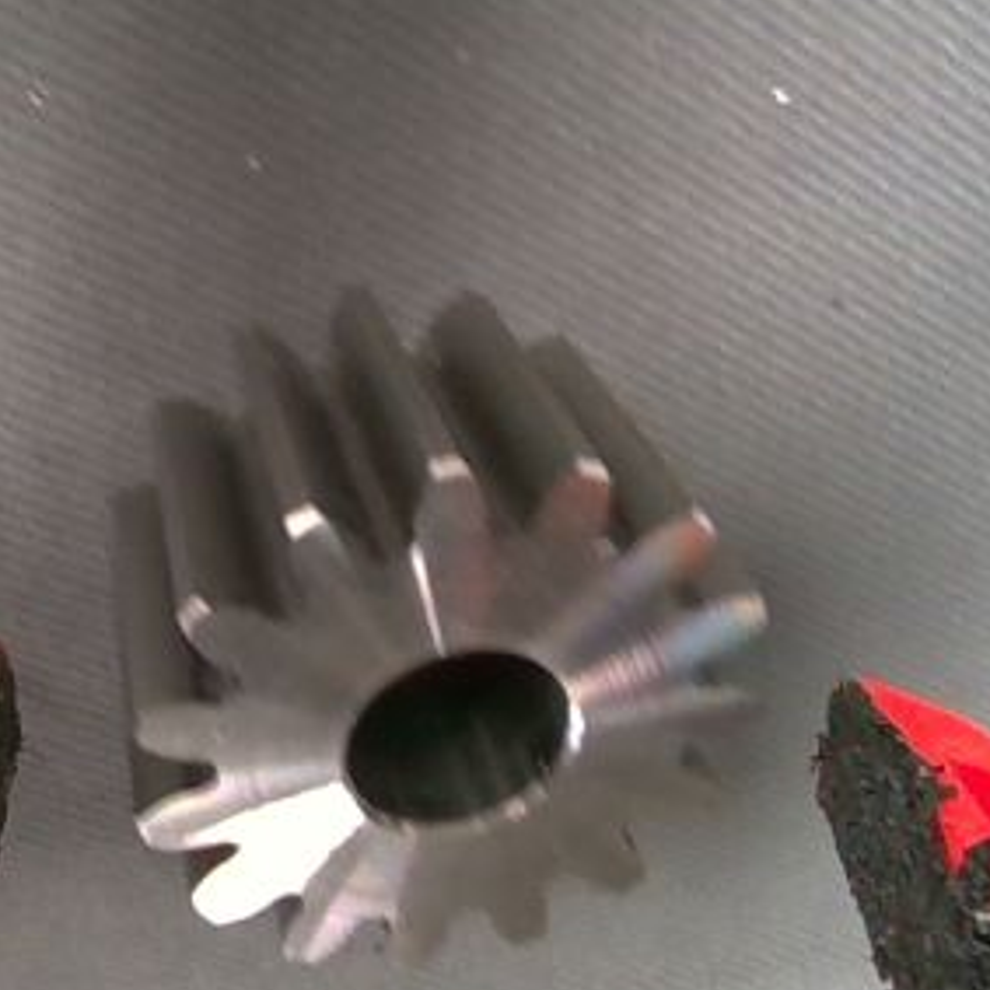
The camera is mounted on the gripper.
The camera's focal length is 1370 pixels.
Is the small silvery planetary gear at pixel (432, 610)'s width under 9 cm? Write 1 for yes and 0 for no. 1
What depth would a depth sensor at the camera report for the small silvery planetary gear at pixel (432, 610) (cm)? 8.1 cm.
